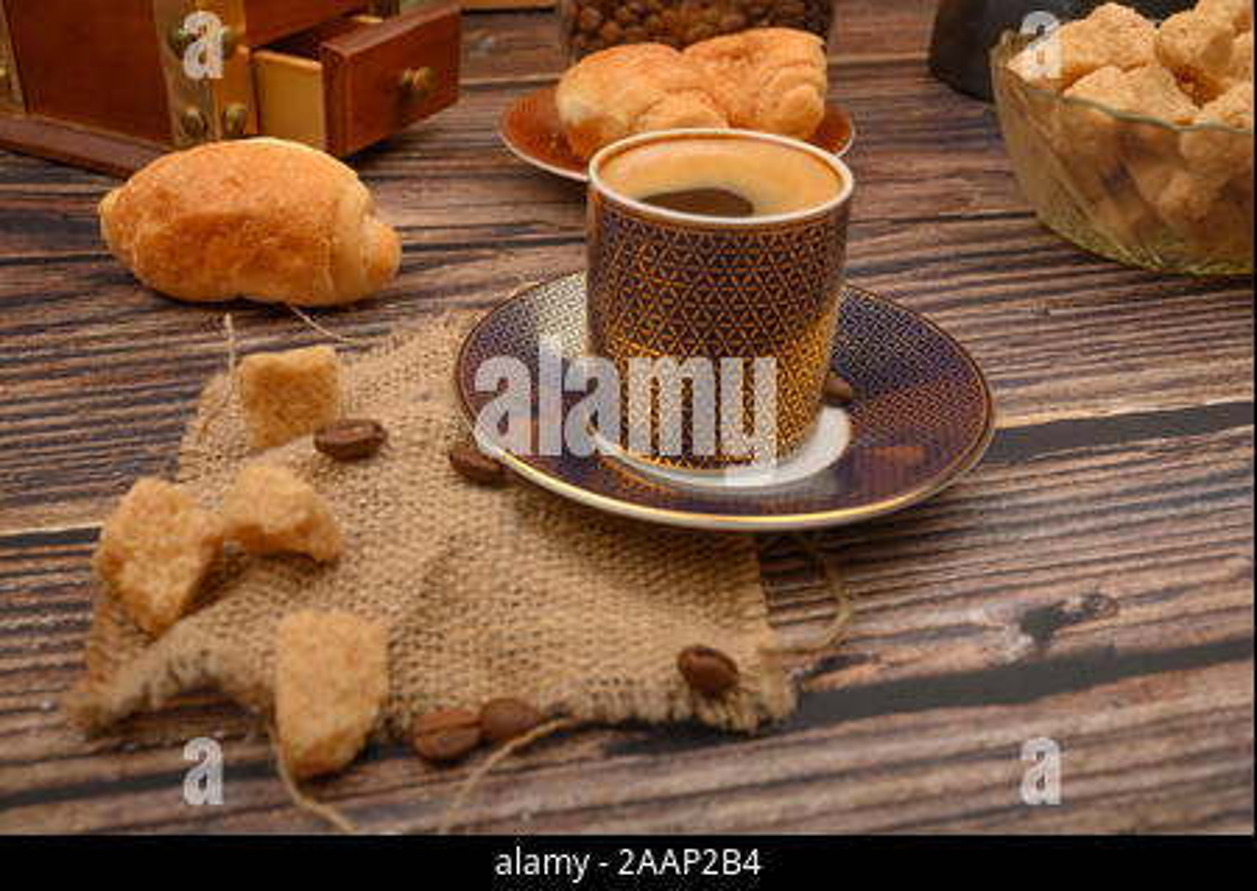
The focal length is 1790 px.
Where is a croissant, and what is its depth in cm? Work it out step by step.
Position in the image: (250, 227)
Endpoints: (99, 210), (398, 241)
Apparent size = √((398 − 99)² + (241 − 210)²) = 301 px
Actual size ≈ 8.3 cm
Depth = focal length × actual size ÷ apparent size = 1790 × 8.3 ÷ 301 = 49.4 cm
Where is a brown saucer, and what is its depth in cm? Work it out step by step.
Position in the image: (560, 160)
Endpoints: (504, 135), (853, 132)
Apparent size = √((853 − 504)² + (135 − 132)²) = 349 px
Actual size ≈ 11.7 cm
Depth = focal length × actual size ÷ apparent size = 1790 × 11.7 ÷ 349 = 60.0 cm
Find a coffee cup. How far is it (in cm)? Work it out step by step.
Position in the image: (716, 291)
Endpoints: (713, 467), (719, 132)
Apparent size = √((719 − 713)² + (467 − 132)²) = 335 px
Actual size ≈ 7.6 cm
Depth = focal length × actual size ÷ apparent size = 1790 × 7.6 ÷ 335 = 40.6 cm
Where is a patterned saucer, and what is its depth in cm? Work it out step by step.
Position in the image: (817, 481)
Endpoints: (459, 403), (990, 437)
Apparent size = √((990 − 459)² + (437 − 403)²) = 532 px
Actual size ≈ 12.5 cm
Depth = focal length × actual size ÷ apparent size = 1790 × 12.5 ÷ 532 = 42.1 cm
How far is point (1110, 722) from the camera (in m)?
0.362
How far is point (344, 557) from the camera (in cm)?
39.3
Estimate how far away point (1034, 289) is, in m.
0.514
